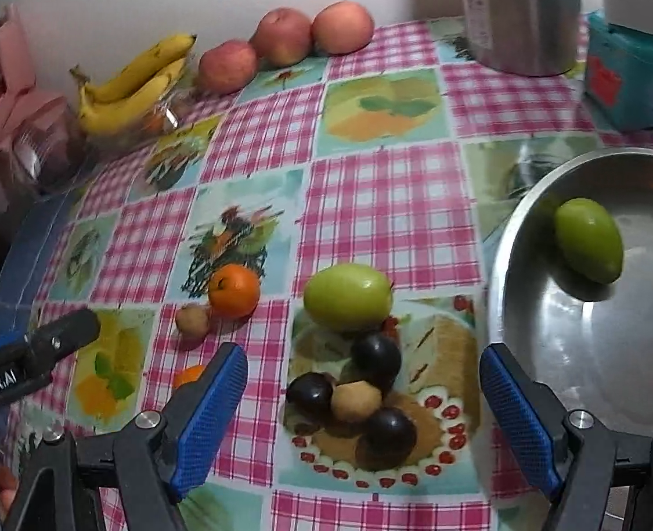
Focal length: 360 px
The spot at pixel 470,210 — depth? 8.8 inches.
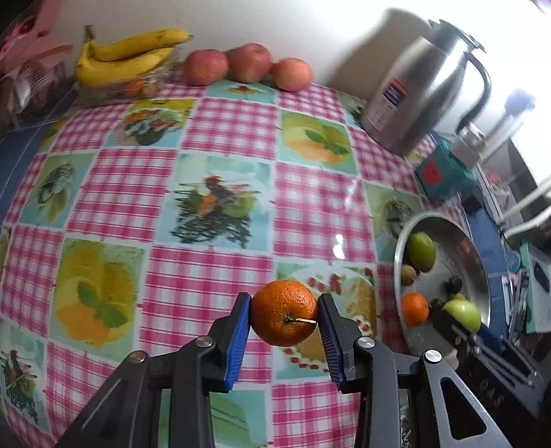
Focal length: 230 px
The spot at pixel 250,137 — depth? 11.5 inches.
